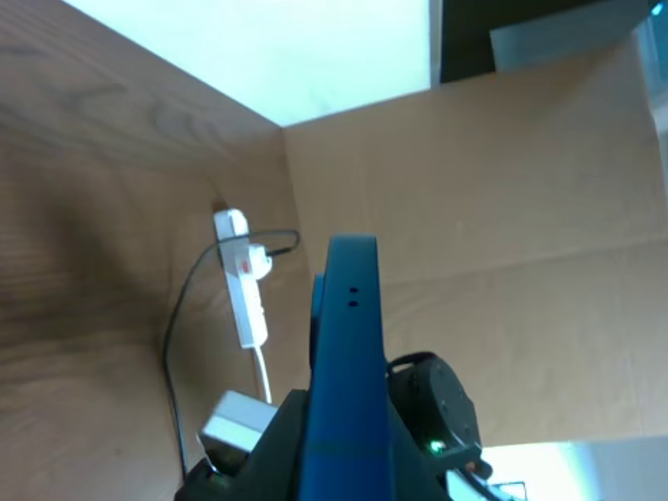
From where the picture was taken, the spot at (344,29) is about 64.2 cm away.
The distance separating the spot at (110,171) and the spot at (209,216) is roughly 20.4 cm.
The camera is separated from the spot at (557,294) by 96.7 cm.
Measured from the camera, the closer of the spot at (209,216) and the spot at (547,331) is the spot at (209,216).
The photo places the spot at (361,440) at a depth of 6.7 cm.
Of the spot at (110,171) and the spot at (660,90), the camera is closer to the spot at (110,171).
